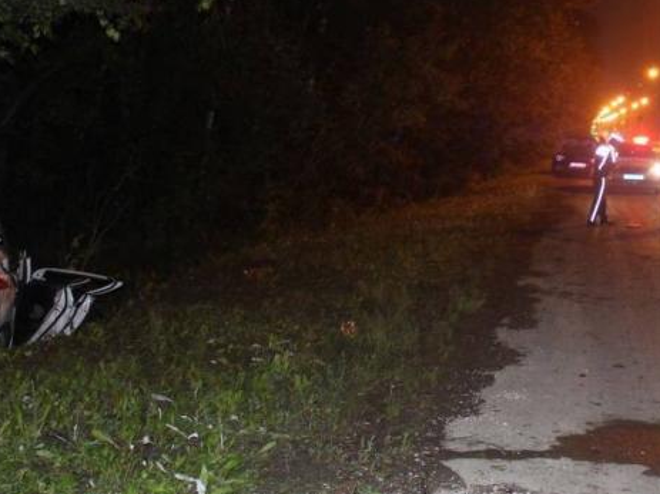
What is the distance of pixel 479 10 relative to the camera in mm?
26618

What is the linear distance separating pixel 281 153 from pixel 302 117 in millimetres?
1333

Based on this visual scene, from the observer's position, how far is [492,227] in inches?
801

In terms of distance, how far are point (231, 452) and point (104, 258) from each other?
12169mm

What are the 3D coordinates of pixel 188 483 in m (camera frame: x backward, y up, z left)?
(-5.34, -1.22, 0.72)

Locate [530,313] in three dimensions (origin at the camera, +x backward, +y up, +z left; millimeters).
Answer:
(-11301, -753, -2264)

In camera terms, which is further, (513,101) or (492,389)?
(513,101)

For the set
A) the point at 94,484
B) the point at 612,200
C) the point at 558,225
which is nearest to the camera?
the point at 94,484

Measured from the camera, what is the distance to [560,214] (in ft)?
79.4

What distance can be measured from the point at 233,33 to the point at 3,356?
11.2 meters

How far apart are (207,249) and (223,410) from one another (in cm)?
1161

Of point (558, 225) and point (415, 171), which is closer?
point (558, 225)

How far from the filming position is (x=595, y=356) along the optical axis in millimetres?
9195

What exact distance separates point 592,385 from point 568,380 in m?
0.22

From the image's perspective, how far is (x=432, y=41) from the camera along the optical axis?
23964mm

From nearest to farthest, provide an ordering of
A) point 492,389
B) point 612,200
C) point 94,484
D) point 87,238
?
point 94,484
point 492,389
point 87,238
point 612,200

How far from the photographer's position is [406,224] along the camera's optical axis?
20.2 meters

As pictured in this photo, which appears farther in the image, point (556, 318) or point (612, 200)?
point (612, 200)

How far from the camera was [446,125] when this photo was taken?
98.9ft

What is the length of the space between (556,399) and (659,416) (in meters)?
0.81

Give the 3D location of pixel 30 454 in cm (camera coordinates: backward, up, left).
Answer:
(-562, -111, 160)

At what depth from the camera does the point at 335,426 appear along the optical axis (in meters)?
6.71

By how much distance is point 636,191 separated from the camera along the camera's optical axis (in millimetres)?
30292
